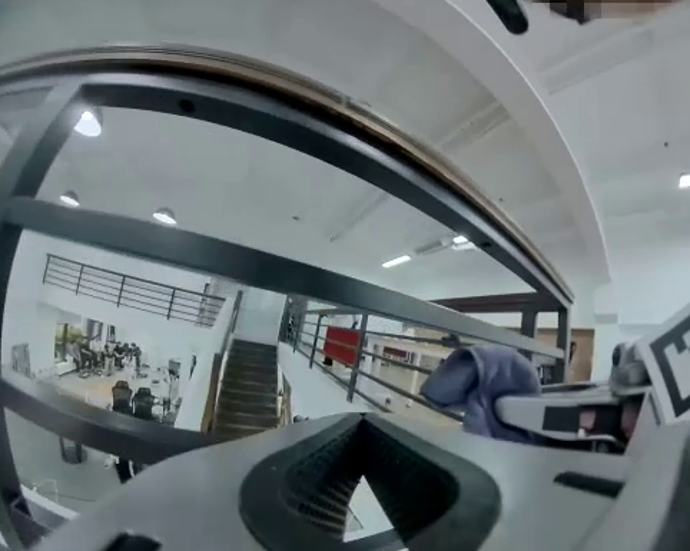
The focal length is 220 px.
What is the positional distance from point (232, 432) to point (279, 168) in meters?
5.222

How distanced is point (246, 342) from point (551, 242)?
7.720 metres

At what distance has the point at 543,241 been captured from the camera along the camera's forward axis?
12.259ft

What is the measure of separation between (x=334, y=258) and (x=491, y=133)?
5338 mm

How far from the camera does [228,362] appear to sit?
454.2cm

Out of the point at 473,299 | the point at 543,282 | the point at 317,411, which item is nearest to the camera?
the point at 543,282

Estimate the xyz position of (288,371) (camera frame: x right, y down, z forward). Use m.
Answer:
(-1.151, 1.883, 3.967)

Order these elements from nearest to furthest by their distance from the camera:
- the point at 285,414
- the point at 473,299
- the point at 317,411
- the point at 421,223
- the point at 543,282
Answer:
the point at 543,282
the point at 473,299
the point at 317,411
the point at 285,414
the point at 421,223

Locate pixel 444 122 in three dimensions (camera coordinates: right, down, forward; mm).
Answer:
(1312, -2158, 2542)

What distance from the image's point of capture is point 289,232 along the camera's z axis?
6.423 meters

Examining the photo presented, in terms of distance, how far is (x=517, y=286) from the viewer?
396.9 centimetres

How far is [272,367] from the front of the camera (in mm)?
4957

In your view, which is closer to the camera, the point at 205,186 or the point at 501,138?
the point at 501,138

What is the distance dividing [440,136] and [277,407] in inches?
224.90

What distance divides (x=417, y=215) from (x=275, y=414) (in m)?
5.246

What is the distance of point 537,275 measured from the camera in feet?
1.457

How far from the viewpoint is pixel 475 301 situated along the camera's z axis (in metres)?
0.974

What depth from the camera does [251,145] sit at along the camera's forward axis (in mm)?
3713

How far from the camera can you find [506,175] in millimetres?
2830

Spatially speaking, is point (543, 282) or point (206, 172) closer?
point (543, 282)

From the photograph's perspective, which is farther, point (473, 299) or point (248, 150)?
point (248, 150)

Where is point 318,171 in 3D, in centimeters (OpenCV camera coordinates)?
(-53.6, -208.6, 416.9)

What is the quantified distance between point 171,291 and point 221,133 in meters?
4.309
